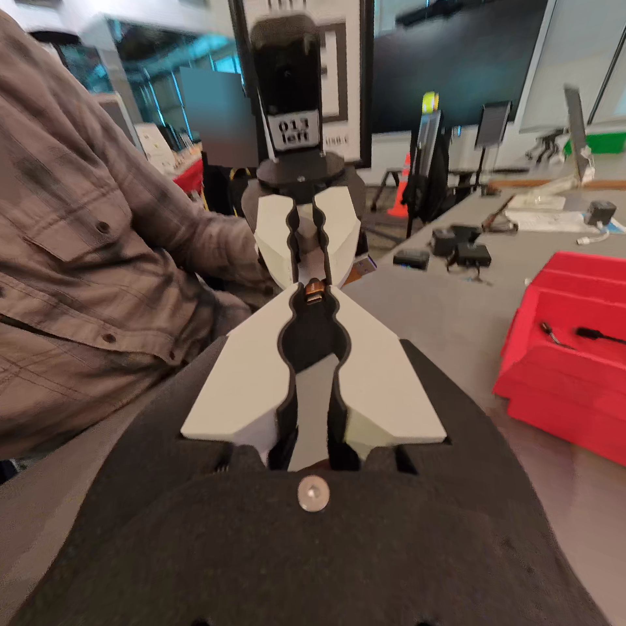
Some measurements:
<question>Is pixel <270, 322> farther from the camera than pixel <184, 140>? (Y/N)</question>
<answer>N</answer>
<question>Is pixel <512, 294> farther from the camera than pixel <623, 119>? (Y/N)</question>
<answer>N</answer>
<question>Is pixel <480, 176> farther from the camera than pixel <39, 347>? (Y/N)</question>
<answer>Y</answer>
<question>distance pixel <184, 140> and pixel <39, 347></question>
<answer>347cm</answer>
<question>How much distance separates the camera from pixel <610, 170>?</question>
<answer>126cm</answer>
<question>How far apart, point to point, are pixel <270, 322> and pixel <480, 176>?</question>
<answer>477cm</answer>
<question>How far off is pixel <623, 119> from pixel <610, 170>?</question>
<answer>319cm</answer>
